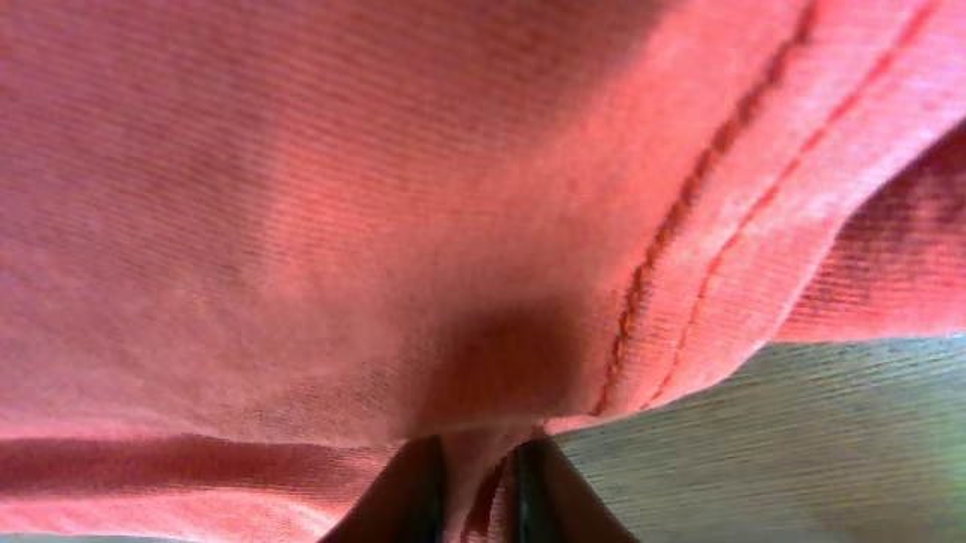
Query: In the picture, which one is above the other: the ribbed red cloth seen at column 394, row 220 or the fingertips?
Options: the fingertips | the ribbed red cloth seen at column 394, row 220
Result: the ribbed red cloth seen at column 394, row 220
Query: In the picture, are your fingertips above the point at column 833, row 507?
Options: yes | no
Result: yes
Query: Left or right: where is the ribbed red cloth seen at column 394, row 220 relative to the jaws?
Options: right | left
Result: left
